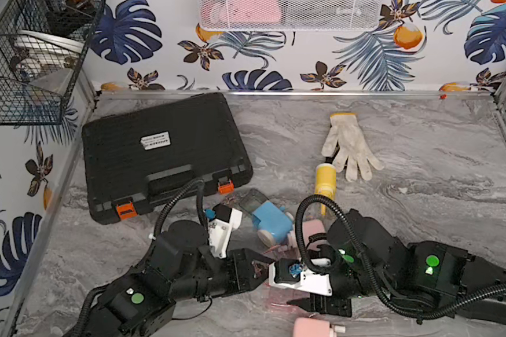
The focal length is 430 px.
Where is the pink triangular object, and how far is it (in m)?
(253, 0), 0.923 m
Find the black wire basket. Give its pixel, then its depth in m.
(26, 63), 0.845 m
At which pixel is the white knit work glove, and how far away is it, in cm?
(354, 152), 108.2 cm
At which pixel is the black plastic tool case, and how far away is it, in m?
(138, 158), 1.015 m
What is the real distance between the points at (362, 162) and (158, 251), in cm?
62.8
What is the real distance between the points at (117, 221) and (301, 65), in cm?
63.1
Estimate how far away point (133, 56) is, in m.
1.19
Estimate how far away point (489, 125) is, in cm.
117.9
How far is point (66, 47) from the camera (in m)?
0.82
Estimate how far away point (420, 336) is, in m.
0.83
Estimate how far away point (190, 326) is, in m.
0.85
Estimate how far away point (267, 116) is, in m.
1.20
